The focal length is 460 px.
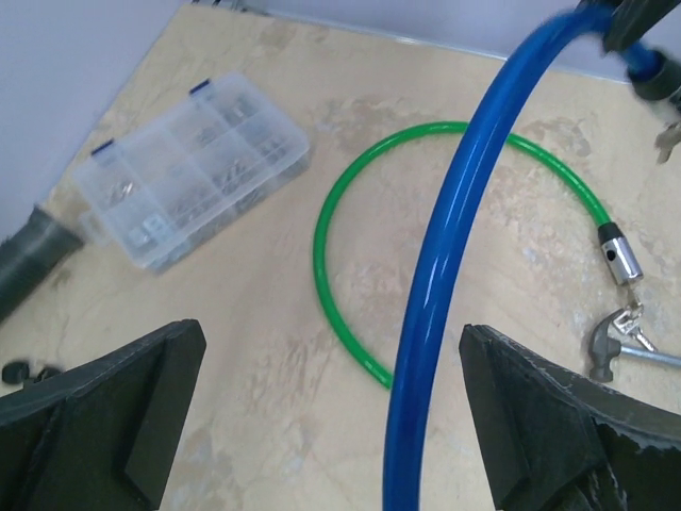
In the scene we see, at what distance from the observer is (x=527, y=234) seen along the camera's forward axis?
0.440m

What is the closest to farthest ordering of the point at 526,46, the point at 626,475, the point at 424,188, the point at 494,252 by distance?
the point at 626,475 → the point at 526,46 → the point at 494,252 → the point at 424,188

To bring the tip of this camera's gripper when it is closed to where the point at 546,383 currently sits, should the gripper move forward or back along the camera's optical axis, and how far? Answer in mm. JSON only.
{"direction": "back", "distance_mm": 58}

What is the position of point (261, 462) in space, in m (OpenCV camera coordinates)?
(-0.064, 0.166, 0.368)

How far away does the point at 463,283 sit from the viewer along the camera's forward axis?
42.3cm

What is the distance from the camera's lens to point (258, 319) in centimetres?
42.1

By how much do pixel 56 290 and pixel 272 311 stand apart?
0.703 feet

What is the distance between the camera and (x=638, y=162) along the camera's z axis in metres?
0.468

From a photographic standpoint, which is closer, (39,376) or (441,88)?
(39,376)

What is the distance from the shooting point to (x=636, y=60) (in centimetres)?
22.4

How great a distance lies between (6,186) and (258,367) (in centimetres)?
30.9

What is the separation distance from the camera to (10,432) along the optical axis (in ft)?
0.222

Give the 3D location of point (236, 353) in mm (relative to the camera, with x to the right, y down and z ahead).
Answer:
(-92, 87, 408)

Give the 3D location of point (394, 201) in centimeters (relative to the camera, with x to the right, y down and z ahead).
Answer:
(5.5, -5.4, 46.5)

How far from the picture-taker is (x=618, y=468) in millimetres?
62

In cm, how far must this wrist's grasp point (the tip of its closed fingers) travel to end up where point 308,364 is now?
26.2

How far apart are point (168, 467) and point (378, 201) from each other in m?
0.369

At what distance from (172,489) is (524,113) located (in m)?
0.501

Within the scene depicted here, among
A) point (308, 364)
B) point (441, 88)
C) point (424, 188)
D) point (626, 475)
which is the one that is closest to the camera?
point (626, 475)

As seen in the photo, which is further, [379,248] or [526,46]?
[379,248]

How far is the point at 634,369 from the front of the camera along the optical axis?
0.379m

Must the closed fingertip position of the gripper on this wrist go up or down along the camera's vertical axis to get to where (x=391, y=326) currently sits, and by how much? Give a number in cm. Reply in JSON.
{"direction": "down", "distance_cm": 3.8}

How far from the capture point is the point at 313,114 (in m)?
0.522

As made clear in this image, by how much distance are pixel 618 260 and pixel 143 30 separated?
593mm

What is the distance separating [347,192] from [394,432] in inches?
14.56

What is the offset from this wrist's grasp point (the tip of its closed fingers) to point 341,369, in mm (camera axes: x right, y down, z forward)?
(4, 73, 248)
